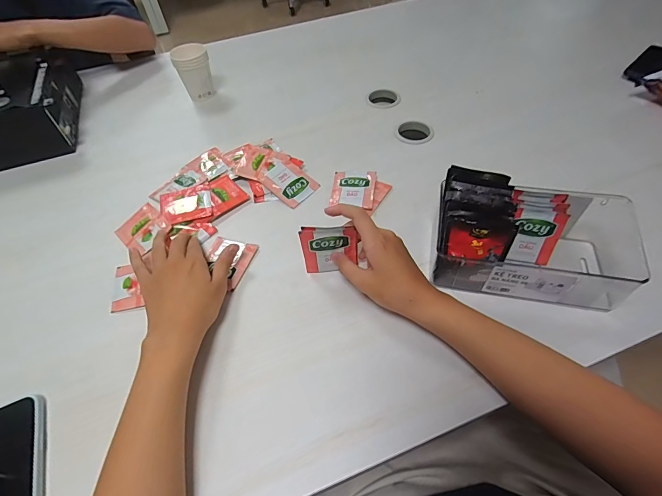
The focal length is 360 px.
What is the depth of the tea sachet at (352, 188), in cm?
55.2
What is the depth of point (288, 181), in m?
0.560
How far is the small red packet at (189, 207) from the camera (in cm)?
53.9
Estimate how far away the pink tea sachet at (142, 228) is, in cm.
52.2
